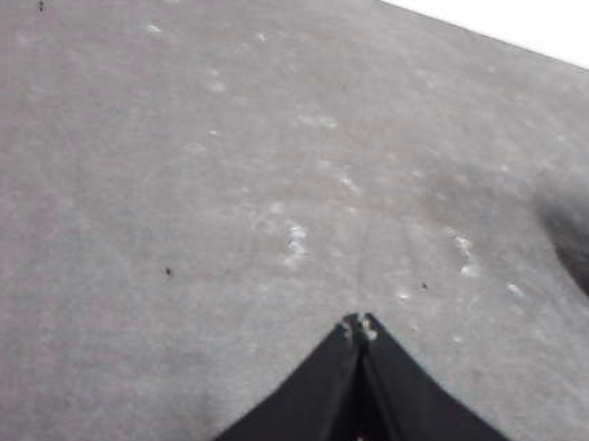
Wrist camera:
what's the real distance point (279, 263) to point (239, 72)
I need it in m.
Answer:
~0.214m
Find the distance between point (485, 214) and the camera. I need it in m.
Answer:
~0.457m
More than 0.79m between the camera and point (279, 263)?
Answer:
no
